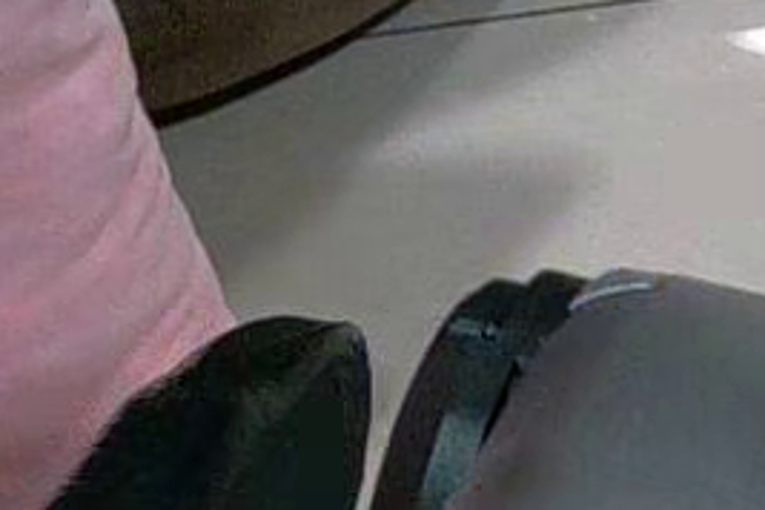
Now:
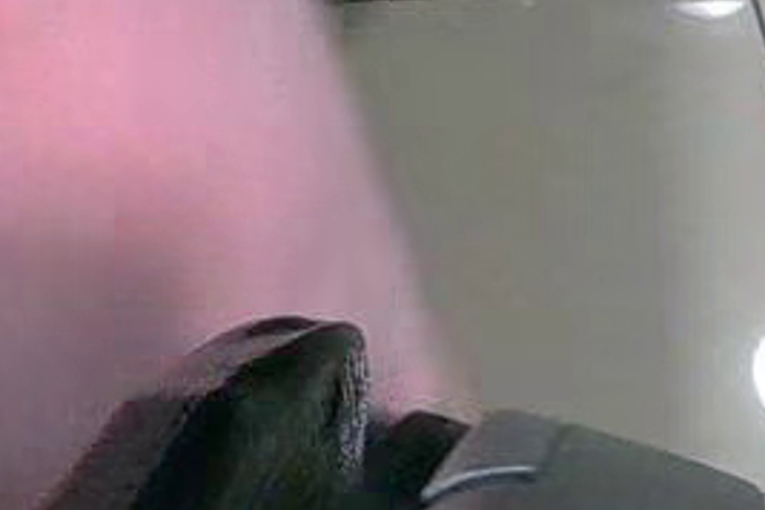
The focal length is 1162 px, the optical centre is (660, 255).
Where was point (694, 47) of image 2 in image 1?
out of view
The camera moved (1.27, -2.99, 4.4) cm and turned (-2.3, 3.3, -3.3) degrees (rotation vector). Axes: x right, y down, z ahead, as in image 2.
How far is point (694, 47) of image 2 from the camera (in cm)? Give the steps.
Match in image 1: out of view, so can't triangulate
Depth ≈ 58.3 cm
